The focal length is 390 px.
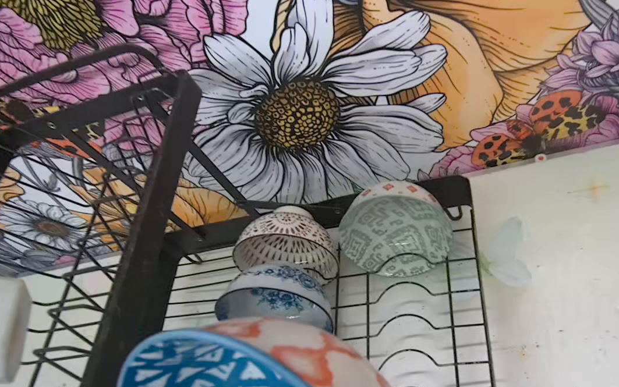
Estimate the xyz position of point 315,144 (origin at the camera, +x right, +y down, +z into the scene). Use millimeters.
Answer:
(12, -51, 495)

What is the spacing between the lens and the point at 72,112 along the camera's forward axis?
0.399m

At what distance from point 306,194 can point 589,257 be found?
36.3cm

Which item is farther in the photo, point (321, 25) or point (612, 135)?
point (612, 135)

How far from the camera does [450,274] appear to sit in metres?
0.385

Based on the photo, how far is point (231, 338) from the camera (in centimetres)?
10.1

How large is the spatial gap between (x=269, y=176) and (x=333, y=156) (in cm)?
9.4

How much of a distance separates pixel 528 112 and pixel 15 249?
797 mm

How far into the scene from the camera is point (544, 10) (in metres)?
0.346

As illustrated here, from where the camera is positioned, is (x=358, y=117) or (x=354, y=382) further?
(x=358, y=117)

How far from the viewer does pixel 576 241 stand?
366mm

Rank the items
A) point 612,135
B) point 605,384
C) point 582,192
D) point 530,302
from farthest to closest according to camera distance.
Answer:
point 612,135 > point 582,192 > point 530,302 > point 605,384

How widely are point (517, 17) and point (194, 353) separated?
0.371m

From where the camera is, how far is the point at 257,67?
1.413ft

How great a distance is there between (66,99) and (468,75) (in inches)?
16.31

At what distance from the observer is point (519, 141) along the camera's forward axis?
1.497 ft

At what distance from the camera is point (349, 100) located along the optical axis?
0.444 m

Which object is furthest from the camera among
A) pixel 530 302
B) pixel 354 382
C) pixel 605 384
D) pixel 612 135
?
pixel 612 135

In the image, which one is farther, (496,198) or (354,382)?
(496,198)

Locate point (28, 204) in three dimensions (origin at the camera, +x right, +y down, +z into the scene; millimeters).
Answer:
(-378, 25, 649)

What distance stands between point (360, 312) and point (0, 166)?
0.345 metres

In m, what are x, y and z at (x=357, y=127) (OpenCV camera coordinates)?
(0.059, -0.067, 0.469)

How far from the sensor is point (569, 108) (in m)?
0.412
